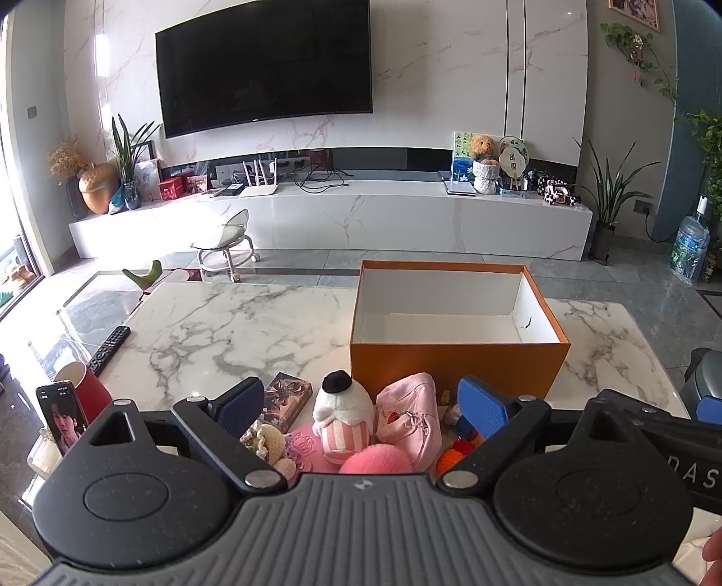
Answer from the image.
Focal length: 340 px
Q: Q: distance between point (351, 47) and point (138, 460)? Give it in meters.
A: approximately 1.705 metres
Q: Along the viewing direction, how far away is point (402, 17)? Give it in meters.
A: approximately 1.213 metres
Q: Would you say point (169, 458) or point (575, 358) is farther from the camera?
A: point (575, 358)
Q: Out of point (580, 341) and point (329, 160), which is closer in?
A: point (580, 341)
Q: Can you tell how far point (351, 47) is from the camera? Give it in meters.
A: approximately 1.247 metres
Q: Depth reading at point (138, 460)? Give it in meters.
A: approximately 0.057 metres
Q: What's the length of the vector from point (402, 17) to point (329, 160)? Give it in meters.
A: approximately 0.902 metres
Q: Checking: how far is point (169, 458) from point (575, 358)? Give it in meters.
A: approximately 0.625 metres
